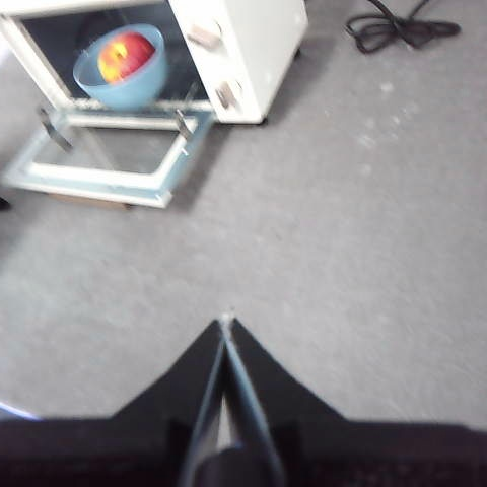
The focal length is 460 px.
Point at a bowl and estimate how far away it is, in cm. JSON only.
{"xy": [120, 83], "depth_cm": 52.8}
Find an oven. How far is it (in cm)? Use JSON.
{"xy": [250, 42], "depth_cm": 52.6}
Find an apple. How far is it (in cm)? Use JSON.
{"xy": [126, 56], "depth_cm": 54.5}
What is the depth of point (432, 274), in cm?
42.7
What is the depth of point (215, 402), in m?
0.105
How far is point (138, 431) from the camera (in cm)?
5.6
